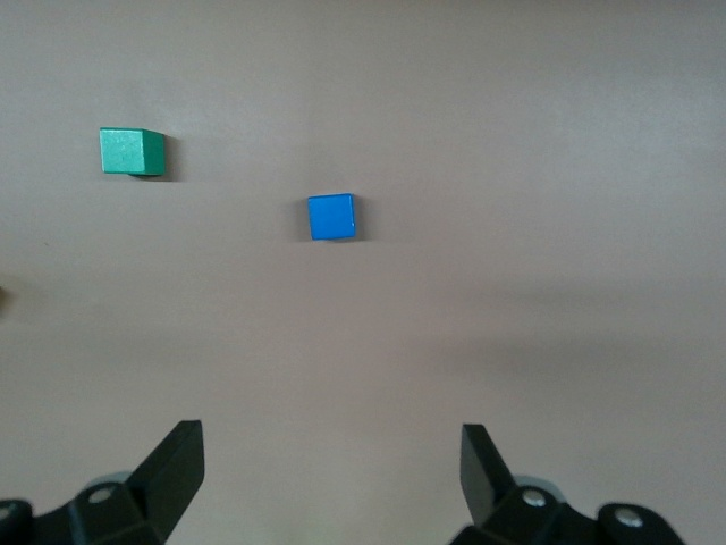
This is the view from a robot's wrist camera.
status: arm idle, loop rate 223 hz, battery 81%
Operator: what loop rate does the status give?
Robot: 223 hz
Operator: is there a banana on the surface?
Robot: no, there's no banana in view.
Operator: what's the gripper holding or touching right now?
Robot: it isn't holding or touching anything that can be seen.
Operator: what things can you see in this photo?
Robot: two blocks, gripper fingers, plain surface
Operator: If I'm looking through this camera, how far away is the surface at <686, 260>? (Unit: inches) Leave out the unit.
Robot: 21.9
